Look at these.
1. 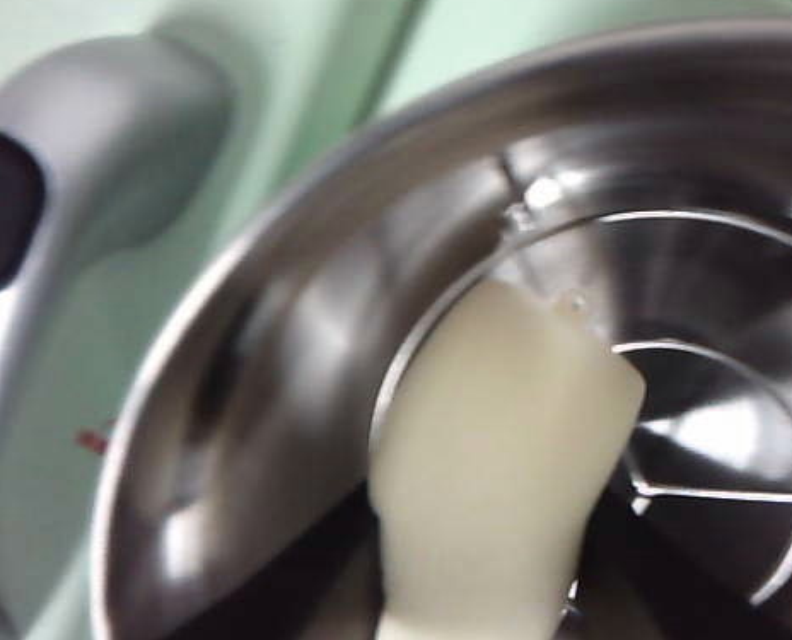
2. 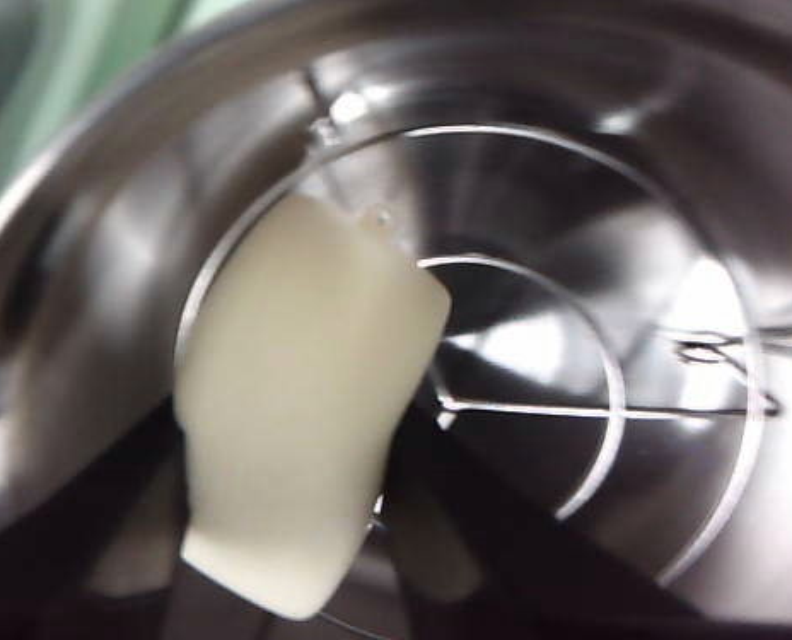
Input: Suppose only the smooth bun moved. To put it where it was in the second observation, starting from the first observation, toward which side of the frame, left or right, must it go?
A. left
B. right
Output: A
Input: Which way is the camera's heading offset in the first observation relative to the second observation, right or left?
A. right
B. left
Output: B
